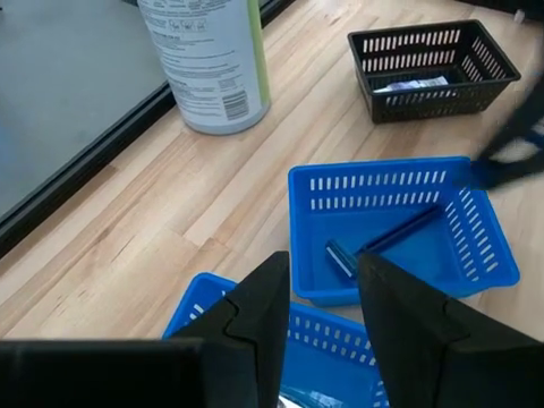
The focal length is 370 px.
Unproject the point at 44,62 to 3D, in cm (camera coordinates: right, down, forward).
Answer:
(-131.2, -81.7, 218.7)

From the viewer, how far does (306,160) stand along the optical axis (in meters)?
0.386

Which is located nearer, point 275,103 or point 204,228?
point 204,228

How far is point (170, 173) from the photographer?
393 millimetres

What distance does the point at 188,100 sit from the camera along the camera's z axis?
385 mm

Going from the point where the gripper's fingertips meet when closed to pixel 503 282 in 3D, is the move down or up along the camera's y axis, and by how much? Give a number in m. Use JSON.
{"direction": "down", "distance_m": 0.033}

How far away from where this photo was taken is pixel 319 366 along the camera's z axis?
10.43 inches

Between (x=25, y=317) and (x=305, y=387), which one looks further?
(x=25, y=317)

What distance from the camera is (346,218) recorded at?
33.7 centimetres

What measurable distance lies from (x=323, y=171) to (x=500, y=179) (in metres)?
0.150

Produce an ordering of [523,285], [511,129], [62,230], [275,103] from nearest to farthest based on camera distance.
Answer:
[511,129]
[523,285]
[62,230]
[275,103]

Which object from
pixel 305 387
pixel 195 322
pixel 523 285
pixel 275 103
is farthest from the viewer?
pixel 275 103

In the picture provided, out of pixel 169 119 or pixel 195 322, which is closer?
pixel 195 322

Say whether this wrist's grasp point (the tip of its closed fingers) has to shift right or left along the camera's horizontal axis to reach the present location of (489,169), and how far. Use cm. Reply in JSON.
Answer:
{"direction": "right", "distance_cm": 9.4}

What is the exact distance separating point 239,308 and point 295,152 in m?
0.333

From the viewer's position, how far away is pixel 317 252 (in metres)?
0.321

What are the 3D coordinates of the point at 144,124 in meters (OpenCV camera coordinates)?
(-0.146, -0.092, 0.432)

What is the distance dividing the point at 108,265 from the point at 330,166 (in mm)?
217

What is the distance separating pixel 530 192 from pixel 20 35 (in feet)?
9.571

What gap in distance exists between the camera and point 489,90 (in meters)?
0.363

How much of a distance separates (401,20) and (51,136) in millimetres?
1817

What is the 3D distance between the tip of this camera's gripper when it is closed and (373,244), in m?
0.219

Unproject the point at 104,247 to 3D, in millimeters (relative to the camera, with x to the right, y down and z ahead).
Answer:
(-155, 41, 349)

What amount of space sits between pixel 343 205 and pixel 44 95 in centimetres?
218.2

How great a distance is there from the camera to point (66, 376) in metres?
0.036

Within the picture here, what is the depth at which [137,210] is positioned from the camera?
0.370 metres

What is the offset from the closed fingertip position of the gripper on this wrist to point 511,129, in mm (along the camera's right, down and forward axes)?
(99, -56, 61)
